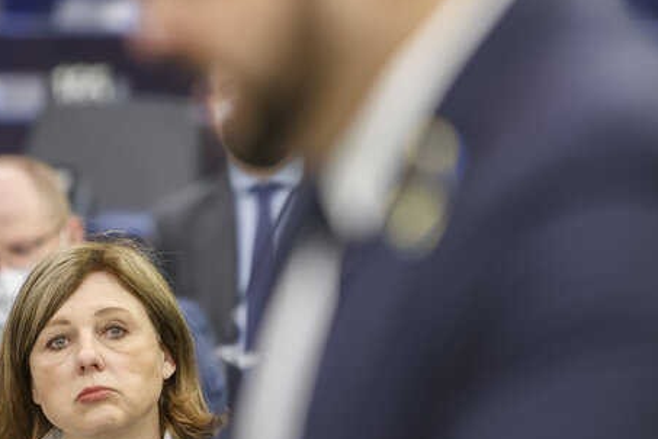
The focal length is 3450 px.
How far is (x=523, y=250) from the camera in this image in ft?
4.90

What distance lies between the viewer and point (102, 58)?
1296 centimetres

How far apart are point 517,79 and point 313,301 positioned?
0.21 m

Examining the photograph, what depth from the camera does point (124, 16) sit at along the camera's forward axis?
13957mm

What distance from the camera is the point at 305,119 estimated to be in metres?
1.68

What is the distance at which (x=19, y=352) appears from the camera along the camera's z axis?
4.80 meters

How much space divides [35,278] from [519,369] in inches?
133

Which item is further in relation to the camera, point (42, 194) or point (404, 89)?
point (42, 194)

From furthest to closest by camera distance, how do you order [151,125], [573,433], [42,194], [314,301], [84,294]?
[151,125]
[42,194]
[84,294]
[314,301]
[573,433]

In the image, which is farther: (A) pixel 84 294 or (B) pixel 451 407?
(A) pixel 84 294

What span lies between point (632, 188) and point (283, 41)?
236mm

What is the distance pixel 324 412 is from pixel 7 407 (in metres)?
3.24

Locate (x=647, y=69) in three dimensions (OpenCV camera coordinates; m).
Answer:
(0.15, -0.07, 1.58)

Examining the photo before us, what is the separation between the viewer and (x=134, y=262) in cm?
484

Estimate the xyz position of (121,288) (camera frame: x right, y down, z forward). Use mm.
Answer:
(-289, 96, 4805)

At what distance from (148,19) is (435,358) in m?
0.29

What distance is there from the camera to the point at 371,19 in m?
1.64

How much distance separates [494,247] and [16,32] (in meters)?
11.5

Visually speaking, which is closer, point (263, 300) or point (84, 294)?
point (263, 300)

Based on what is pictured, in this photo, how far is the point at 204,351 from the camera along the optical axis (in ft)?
18.6

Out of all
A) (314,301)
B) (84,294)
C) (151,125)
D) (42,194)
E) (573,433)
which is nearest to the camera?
(573,433)

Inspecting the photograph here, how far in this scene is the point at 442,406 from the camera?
5.05ft

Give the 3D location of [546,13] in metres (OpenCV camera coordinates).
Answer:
(0.10, -0.10, 1.66)
